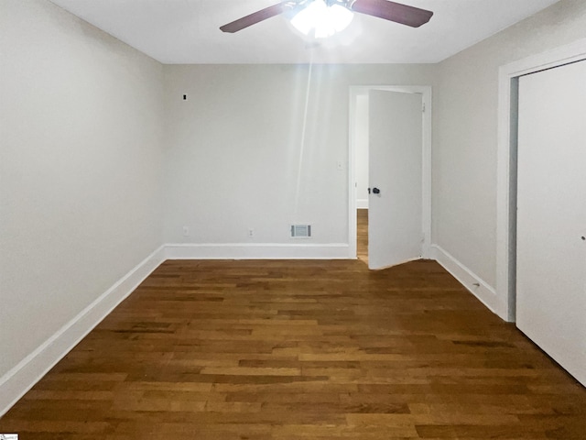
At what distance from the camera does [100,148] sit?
359 centimetres

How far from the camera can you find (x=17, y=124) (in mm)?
2484

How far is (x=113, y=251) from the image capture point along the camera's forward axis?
390 centimetres

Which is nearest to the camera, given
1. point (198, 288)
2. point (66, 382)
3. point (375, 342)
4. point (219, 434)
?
point (219, 434)

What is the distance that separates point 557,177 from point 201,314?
2.84 meters

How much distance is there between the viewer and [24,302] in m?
2.56

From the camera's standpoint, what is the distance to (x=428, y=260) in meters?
5.35

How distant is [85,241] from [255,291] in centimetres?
165

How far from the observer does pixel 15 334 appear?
247 cm

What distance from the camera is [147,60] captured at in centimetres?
469

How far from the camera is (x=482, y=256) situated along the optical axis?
402 cm

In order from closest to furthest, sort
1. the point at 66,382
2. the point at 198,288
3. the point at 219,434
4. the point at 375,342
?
the point at 219,434 → the point at 66,382 → the point at 375,342 → the point at 198,288

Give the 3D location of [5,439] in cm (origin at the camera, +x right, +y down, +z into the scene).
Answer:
(-139, 106, 212)

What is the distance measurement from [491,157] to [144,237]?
3.52 m

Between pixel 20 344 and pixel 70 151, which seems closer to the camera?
pixel 20 344

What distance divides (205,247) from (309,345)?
2.70 metres

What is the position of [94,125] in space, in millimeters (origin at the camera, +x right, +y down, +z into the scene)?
(-1568, -750, 3480)

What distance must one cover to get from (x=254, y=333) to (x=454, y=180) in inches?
109

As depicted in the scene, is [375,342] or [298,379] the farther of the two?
[375,342]

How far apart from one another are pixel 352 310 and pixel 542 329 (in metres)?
1.44

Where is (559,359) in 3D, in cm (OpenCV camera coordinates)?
(171, 90, 282)

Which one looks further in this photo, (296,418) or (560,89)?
(560,89)

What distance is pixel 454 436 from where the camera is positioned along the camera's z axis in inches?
84.4
